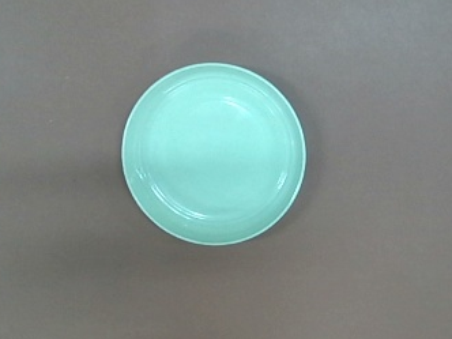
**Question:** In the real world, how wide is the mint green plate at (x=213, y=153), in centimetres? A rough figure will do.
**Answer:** Close to 20 cm.

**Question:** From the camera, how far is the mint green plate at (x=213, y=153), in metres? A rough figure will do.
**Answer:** Maybe 0.59 m.

